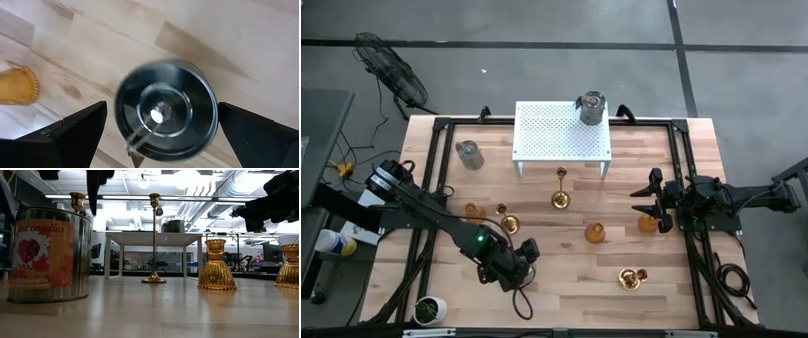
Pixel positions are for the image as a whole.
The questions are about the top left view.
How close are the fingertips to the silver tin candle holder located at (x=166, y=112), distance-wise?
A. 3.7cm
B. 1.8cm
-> B.
